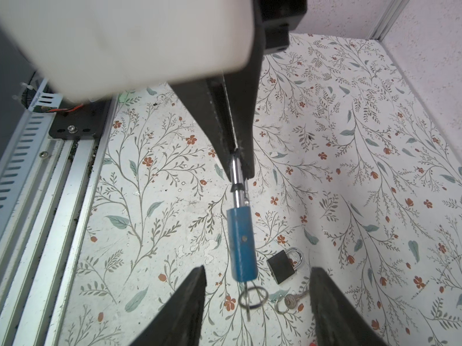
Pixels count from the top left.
Q: What is the two-direction offset between the gripper axis and the silver key at (292, 298) in inches?
A: right: 1.9 in, down: 7.0 in
Q: Looking down the gripper's axis, how far ahead of the tips is the small dark padlock at (280, 265) in inches?
A: approximately 4.7 in
Q: Along the approach axis only, how far from the fingertips to the silver key at (292, 298) in inches?
A: approximately 3.8 in
Q: left or right of the jaws: the small dark padlock at (280, 265)
A: right
